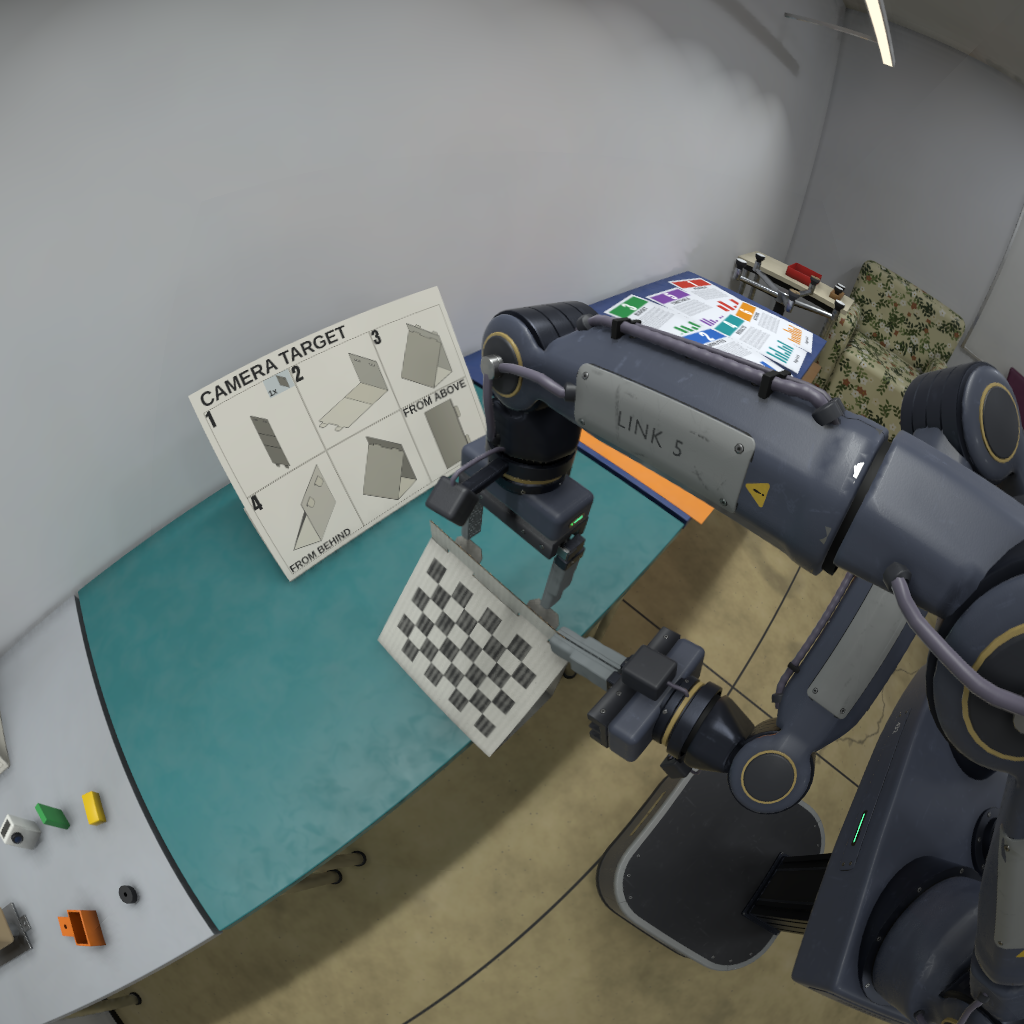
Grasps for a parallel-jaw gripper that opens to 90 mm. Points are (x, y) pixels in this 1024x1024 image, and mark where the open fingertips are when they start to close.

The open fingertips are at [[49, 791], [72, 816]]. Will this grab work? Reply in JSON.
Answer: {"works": false, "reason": "slips"}

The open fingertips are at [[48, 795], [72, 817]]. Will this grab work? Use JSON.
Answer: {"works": false, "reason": "slips"}

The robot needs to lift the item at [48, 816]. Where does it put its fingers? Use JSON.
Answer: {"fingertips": [[44, 801], [65, 835]]}

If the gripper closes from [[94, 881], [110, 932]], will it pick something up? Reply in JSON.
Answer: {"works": false, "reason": "misses"}

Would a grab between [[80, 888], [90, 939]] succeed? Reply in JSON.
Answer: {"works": false, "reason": "misses"}

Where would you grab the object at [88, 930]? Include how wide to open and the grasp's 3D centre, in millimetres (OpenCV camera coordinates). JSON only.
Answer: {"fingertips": [[91, 902], [104, 953]], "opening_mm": 77, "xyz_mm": [-539, 541, 230]}

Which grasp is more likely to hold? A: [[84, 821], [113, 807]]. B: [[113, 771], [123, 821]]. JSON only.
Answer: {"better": "A", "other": "misses"}

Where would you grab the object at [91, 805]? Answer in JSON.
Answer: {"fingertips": [[92, 784], [103, 833]]}

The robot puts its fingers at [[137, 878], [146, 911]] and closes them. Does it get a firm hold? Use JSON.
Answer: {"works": false, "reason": "slips"}

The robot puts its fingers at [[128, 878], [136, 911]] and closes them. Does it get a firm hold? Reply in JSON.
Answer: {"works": true}

